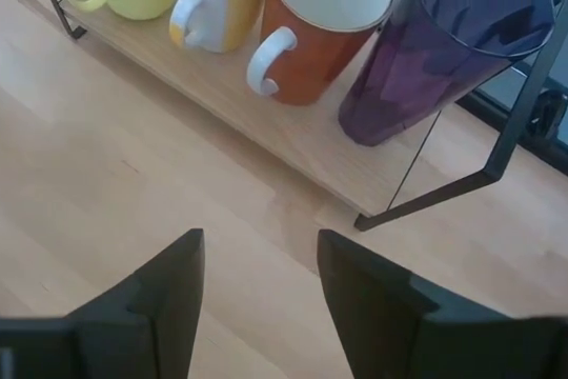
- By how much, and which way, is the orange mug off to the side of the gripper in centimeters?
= right by 4.8
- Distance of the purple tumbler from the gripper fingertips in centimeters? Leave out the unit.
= 19.3
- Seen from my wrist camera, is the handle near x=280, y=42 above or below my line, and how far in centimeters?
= up by 7.0
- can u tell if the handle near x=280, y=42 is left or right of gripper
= right
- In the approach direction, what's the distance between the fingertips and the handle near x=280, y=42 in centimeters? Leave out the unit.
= 17.4
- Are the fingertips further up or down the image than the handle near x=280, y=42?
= down
